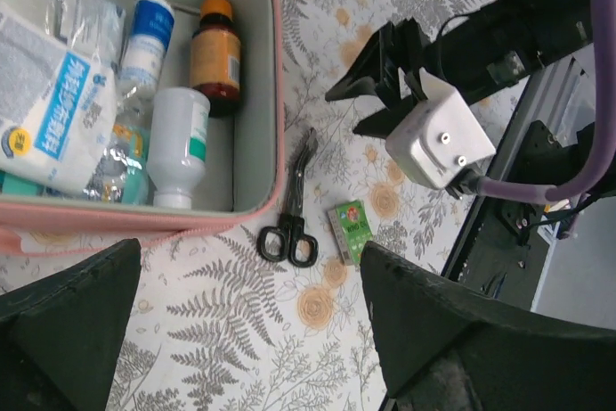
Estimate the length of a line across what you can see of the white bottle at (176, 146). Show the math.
Physical span ≈ 4.3 cm
Edges: (149, 145), (205, 149)
Span in the image = √((205 - 149)² + (149 - 145)²) = 56 px
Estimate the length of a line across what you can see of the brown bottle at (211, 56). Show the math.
Physical span ≈ 4.3 cm
Edges: (190, 56), (240, 56)
Span in the image = 240 - 190 = 50 px
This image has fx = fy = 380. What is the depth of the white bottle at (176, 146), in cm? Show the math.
Depth = focal length · physical span / span in the image = 380 · 4.3 / 56 = 29.2 cm
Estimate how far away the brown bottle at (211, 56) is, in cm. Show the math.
Depth = focal length · physical span / span in the image = 380 · 4.3 / 50 = 32.7 cm
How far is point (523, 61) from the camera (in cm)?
25.2
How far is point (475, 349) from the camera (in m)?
0.071
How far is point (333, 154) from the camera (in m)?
0.412
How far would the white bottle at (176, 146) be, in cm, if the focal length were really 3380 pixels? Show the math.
Depth = focal length · physical span / span in the image = 3380 · 4.3 / 56 = 259.5 cm
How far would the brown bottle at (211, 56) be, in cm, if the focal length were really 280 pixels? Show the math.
Depth = focal length · physical span / span in the image = 280 · 4.3 / 50 = 24.1 cm
